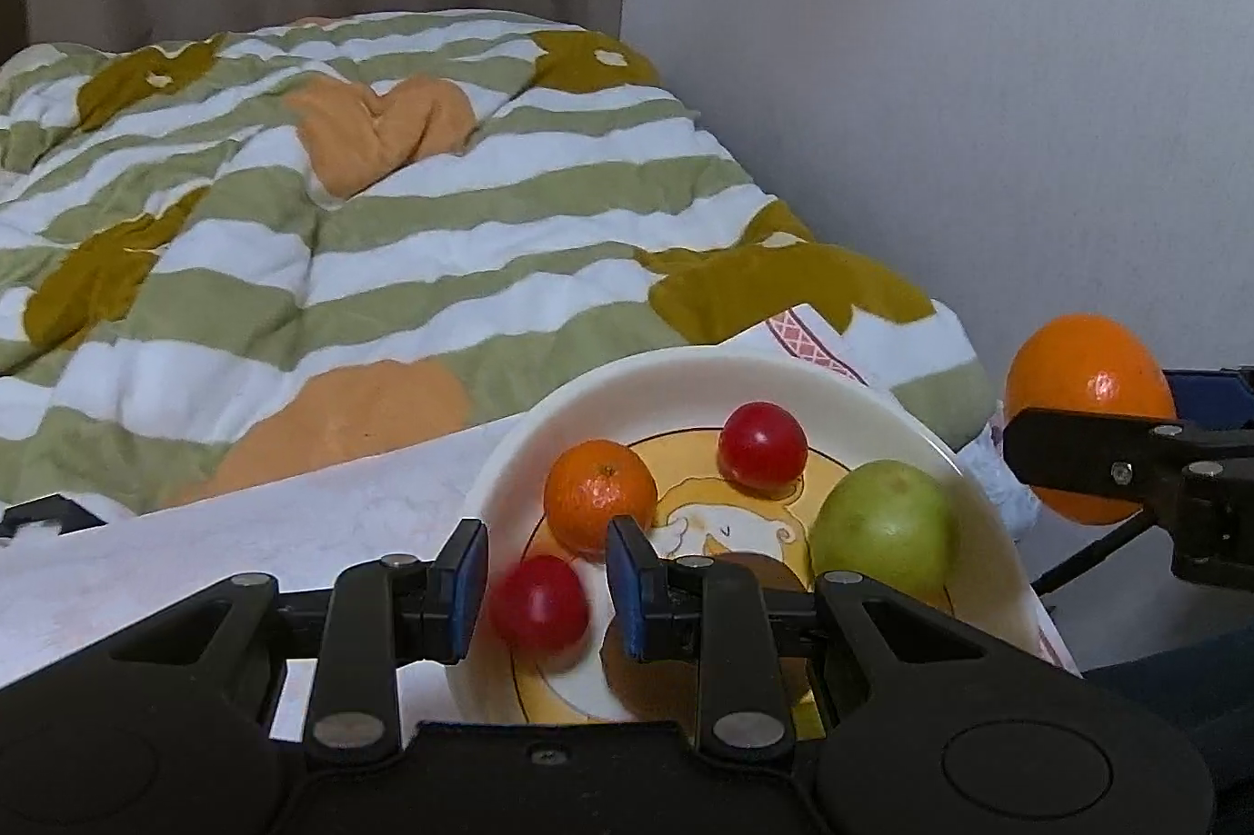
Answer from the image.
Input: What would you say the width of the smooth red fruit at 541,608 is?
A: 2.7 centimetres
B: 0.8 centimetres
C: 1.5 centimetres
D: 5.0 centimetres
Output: A
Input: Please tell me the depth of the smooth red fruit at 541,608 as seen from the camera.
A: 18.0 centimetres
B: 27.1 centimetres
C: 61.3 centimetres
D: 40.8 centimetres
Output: A
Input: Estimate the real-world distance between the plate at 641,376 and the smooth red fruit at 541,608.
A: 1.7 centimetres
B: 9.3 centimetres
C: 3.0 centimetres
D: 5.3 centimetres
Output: B
